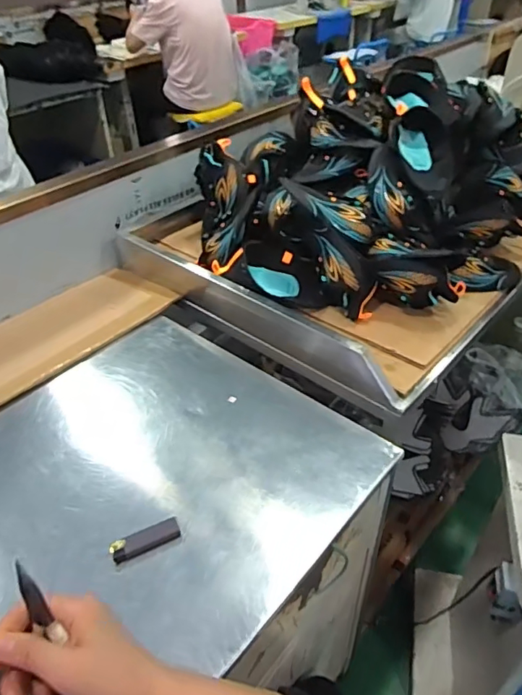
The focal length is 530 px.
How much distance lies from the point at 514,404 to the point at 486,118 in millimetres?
829

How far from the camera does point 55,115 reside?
8.004ft

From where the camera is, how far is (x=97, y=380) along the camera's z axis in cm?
81.8

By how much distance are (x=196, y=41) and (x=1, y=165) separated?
1.265m

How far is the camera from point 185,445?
717 millimetres

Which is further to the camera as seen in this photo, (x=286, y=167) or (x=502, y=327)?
(x=502, y=327)

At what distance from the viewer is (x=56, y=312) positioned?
94.9cm

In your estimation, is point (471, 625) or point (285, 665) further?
point (471, 625)

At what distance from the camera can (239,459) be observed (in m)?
0.691

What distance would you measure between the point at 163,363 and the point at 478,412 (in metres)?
1.084

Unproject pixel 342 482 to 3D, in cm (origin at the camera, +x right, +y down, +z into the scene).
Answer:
(10.3, 17.1, 66.5)

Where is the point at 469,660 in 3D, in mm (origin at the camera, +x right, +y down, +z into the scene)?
(466, 700, 1174)

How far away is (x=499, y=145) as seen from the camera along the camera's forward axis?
1.222 metres

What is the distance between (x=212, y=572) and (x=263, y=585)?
0.058 meters

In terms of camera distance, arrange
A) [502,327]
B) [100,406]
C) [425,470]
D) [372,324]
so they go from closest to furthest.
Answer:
[100,406]
[372,324]
[425,470]
[502,327]

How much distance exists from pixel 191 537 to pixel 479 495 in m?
1.217

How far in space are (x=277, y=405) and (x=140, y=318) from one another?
32.0 cm

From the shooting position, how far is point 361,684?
1.200 m

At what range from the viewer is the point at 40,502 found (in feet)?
2.152

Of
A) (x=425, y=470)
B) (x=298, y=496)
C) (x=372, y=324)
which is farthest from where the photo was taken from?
(x=425, y=470)

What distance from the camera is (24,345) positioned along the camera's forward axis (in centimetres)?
87.1

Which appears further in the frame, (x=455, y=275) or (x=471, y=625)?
(x=471, y=625)

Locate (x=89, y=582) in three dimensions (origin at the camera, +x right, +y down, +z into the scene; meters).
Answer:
(-0.188, 0.257, 0.574)
